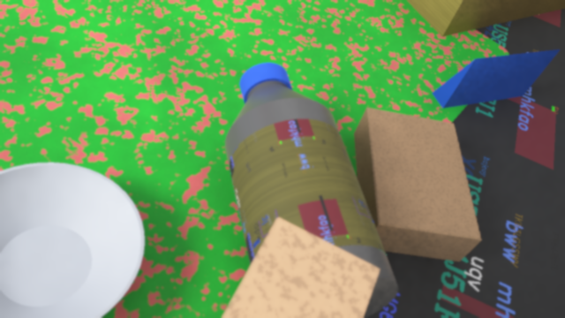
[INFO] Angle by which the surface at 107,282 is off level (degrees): 39
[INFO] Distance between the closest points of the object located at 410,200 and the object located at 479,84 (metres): 0.04
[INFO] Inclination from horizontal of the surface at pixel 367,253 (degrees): 21
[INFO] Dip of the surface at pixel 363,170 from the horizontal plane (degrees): 90
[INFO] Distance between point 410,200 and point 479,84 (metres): 0.14
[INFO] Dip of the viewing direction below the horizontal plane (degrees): 50
